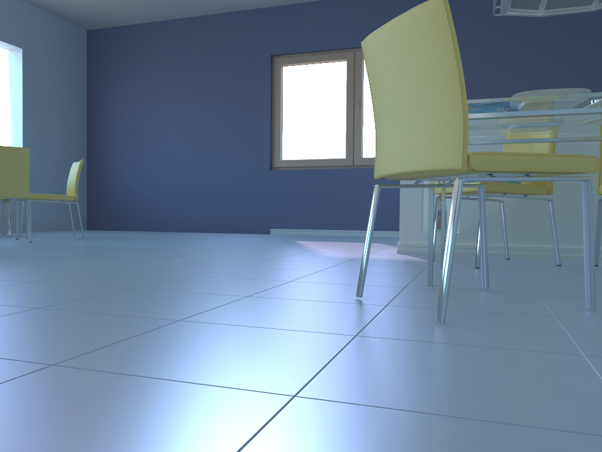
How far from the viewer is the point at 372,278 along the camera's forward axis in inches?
74.4

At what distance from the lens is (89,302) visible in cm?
133

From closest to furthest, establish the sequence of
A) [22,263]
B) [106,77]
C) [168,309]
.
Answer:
1. [168,309]
2. [22,263]
3. [106,77]

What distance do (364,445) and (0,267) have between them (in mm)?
2078

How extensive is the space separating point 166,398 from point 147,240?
3.82 m

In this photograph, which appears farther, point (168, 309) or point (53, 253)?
point (53, 253)

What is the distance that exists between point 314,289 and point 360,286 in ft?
0.73

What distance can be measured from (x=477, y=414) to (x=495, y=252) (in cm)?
251

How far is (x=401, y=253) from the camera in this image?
3.12 m

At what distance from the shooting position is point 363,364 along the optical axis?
31.8 inches

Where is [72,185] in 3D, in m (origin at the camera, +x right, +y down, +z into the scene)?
(-2.07, -0.36, 4.71)

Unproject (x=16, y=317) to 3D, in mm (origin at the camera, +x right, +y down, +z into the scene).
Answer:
(-621, 200, 1139)

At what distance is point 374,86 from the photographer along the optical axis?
4.56ft

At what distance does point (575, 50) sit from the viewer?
188 inches

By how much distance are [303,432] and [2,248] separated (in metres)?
3.24

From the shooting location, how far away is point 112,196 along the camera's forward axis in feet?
21.2

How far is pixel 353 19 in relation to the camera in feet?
17.8

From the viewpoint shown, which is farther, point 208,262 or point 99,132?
point 99,132

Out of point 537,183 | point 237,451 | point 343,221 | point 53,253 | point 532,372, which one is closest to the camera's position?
point 237,451

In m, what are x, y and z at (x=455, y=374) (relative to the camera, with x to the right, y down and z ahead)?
(0.23, 0.22, 0.76)

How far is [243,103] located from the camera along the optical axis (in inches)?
231

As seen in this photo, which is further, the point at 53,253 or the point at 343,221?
the point at 343,221

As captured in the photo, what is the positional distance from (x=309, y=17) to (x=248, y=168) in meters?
1.74
